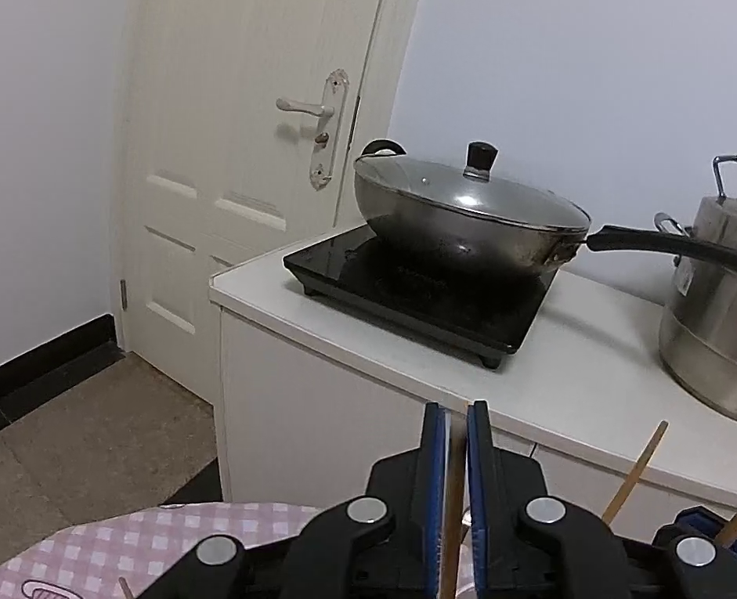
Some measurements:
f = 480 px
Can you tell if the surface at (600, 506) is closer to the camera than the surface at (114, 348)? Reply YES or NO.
YES
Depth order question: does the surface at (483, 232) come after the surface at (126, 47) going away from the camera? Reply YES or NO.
NO
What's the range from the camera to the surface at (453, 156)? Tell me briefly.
Looks like 0.86 meters.
